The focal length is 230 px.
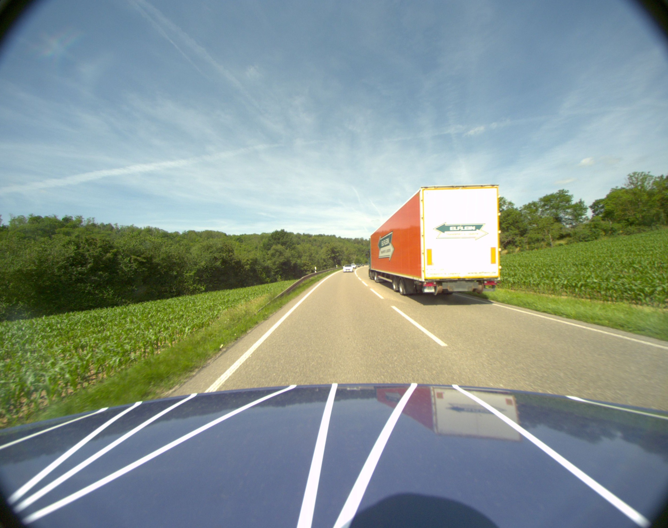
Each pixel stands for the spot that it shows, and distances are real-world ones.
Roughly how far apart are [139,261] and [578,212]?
101 m

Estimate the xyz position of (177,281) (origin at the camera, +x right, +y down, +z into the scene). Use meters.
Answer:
(-24.80, 2.30, 36.82)

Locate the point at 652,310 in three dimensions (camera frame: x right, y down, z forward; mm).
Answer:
(10768, 1497, 7965)

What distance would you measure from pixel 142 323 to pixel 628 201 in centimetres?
8850

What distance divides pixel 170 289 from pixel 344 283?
30.1 metres

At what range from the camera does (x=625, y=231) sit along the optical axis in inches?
2090

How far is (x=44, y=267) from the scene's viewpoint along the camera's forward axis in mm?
23517

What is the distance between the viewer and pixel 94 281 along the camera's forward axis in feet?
91.2

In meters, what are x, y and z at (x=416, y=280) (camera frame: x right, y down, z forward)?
(2.96, 0.50, 8.57)

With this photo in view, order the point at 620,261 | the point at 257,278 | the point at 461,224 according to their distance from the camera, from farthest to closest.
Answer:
the point at 257,278 → the point at 620,261 → the point at 461,224

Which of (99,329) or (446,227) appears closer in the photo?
(446,227)

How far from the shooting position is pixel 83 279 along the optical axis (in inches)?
1099

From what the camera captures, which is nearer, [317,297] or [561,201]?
[317,297]

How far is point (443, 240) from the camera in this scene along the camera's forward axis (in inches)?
239

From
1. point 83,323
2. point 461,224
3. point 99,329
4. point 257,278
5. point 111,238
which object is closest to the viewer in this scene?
point 461,224

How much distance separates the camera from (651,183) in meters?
51.2

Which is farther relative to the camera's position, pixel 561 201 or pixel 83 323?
pixel 561 201

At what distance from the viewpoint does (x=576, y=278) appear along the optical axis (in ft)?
46.8

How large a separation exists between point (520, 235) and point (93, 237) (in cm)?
4100

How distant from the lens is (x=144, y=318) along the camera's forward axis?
14366mm

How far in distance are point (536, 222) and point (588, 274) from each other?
13386mm

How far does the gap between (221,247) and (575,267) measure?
1797 inches

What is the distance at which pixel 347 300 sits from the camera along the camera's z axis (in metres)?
10.7
